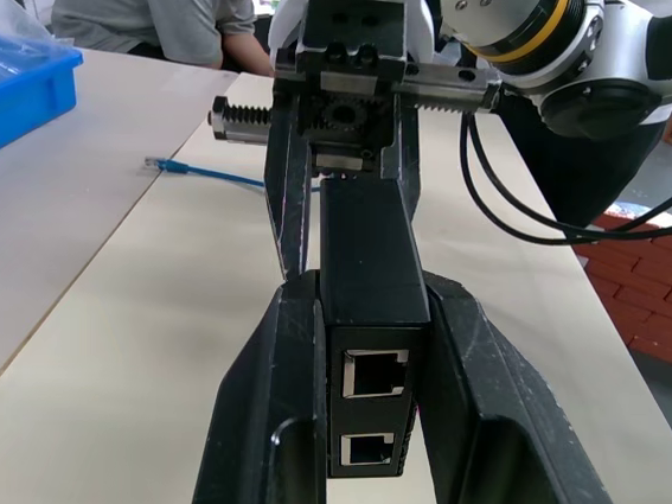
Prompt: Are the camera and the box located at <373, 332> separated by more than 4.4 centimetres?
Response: Yes

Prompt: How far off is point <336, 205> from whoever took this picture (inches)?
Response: ~3.9 inches

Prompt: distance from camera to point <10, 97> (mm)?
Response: ~418 millimetres

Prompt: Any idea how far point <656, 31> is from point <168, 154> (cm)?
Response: ~39.4 centimetres

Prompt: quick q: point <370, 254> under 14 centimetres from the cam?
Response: Yes

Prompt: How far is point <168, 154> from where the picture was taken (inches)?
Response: ~18.1 inches

